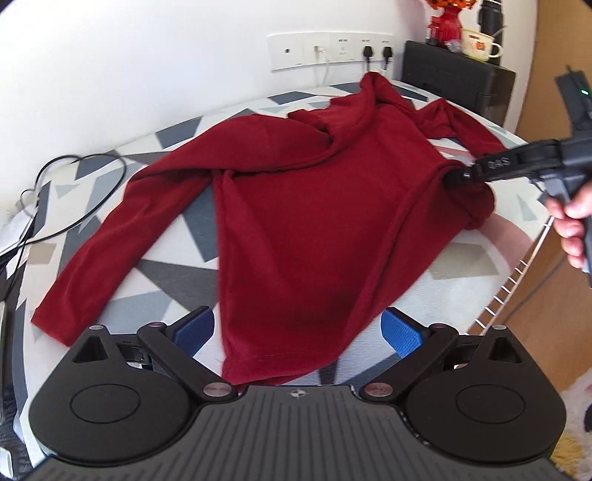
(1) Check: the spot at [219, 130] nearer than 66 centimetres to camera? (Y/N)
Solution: Y
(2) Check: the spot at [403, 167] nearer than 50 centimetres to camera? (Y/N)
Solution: Y
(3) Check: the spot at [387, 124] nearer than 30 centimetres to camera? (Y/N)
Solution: N
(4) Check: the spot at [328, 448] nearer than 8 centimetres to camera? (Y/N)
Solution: Y
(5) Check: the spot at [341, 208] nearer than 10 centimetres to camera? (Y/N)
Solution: N
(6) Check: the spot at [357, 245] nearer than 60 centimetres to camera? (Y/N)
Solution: Y
